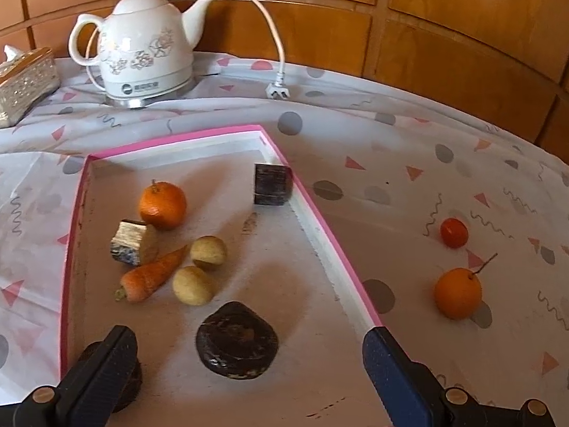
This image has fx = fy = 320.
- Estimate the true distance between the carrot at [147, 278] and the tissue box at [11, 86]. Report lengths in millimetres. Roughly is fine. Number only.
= 500
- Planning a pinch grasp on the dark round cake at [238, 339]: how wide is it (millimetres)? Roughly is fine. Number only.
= 45
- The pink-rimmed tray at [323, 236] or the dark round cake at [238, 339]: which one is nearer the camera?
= dark round cake
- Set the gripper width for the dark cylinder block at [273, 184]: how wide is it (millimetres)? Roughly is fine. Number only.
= 33
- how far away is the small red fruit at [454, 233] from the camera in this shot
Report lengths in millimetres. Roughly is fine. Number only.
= 256
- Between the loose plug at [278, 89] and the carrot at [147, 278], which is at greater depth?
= loose plug
